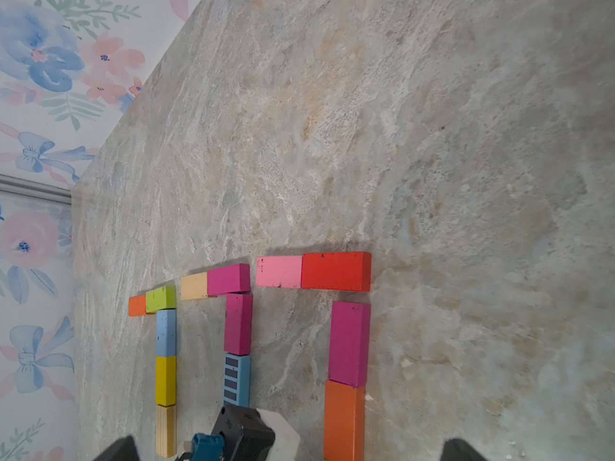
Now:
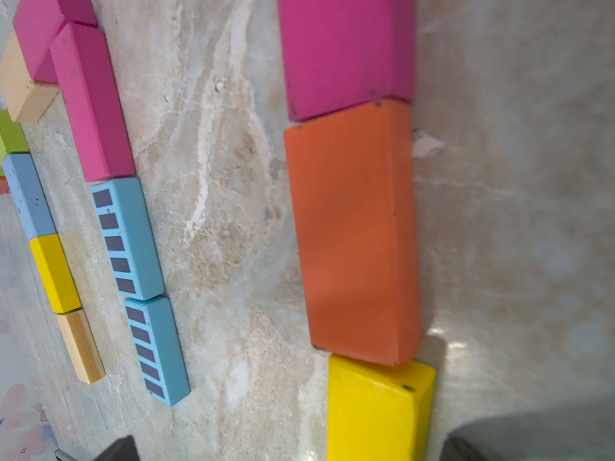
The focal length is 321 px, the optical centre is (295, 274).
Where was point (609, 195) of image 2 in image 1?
[410, 430]
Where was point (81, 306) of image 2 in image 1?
[175, 403]
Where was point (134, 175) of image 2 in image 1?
[248, 354]
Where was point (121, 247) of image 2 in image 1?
[234, 387]
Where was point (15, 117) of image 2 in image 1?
[184, 299]
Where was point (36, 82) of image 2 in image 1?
[208, 296]
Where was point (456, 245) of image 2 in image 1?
[375, 431]
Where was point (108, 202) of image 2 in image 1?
[235, 365]
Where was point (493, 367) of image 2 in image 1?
out of view
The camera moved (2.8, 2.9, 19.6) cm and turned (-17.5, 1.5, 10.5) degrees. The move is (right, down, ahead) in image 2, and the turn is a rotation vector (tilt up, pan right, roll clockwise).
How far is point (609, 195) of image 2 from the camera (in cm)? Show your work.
Match in image 1: (410, 430)
Lens distortion: small, but non-square pixels can throw off triangulation
Depth ≈ 6.2 cm
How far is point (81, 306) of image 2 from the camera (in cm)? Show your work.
Match in image 1: (175, 403)
Lens distortion: small, but non-square pixels can throw off triangulation
Depth ≈ 27.7 cm
